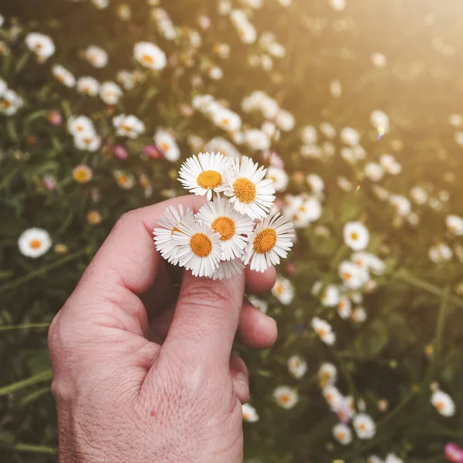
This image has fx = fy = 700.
<question>How wide do my fingers need to spread to hold the bouquet of daisies? (Unit: centimetres)</question>
<answer>4.7 cm</answer>
<question>Depth of the bouquet of daisies from the viewer? (Unit: centimetres)</question>
<answer>25.1 cm</answer>
